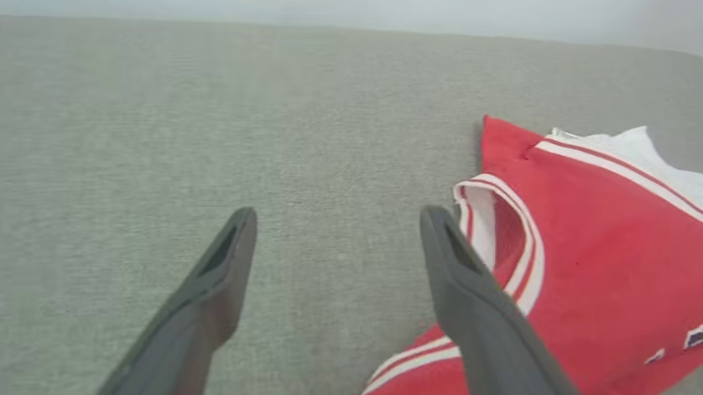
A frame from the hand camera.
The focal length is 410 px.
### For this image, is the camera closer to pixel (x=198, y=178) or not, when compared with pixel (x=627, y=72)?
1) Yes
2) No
1) Yes

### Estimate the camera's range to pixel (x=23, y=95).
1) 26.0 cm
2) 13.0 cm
1) 26.0 cm

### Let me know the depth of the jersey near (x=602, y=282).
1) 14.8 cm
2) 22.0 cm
2) 22.0 cm

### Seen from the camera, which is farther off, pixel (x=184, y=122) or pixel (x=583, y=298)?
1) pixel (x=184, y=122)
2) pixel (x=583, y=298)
1) pixel (x=184, y=122)

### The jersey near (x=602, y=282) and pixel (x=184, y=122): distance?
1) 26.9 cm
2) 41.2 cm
1) 26.9 cm

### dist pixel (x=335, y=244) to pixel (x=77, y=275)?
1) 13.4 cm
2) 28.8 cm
1) 13.4 cm

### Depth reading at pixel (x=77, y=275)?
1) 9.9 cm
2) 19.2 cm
2) 19.2 cm

